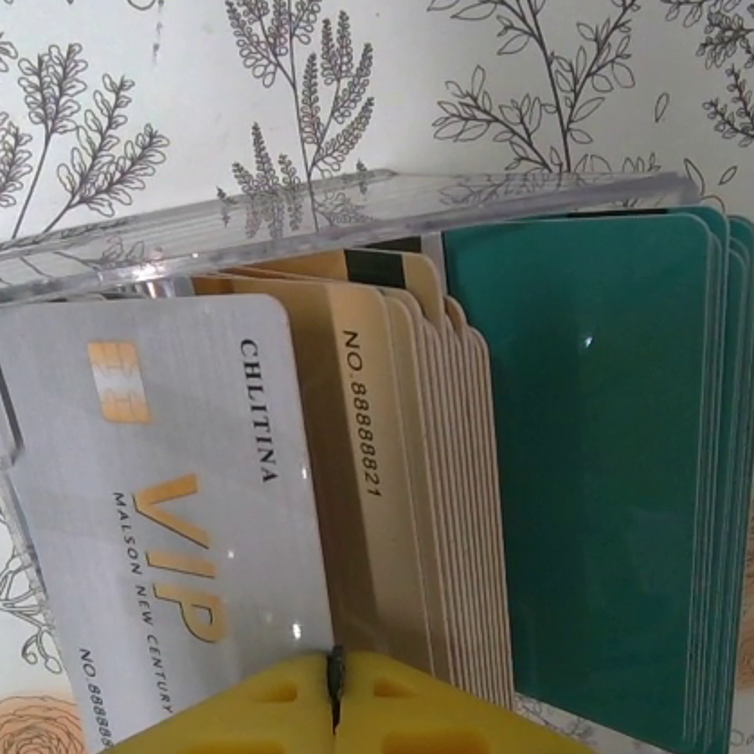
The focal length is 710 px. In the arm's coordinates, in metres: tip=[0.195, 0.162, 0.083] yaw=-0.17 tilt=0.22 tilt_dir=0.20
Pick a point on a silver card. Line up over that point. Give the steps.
Silver card: pixel (175, 513)
Where the gripper would land: (322, 657)
Error right in the picture: about -0.019 m
Error up in the picture: about 0.020 m
Picture right, in the arm's axes = (cos(yaw), sin(yaw)) = (cos(-0.17), sin(-0.17)) = (0.986, -0.169)
Picture up, in the arm's axes = (-sin(yaw), cos(yaw)) = (0.169, 0.986)
Move = error right * picture right + error up * picture up = -0.019 * (0.986, -0.169) + 0.020 * (0.169, 0.986) = (-0.015, 0.023) m
Goal = tip + move = (0.195, 0.162) + (-0.015, 0.023) = (0.180, 0.185) m
Length of the move = sqrt((-0.015)^2 + 0.023^2) = 0.027 m
Lined up already (within 0.02 m)? 0.027 >= 0.02, so no
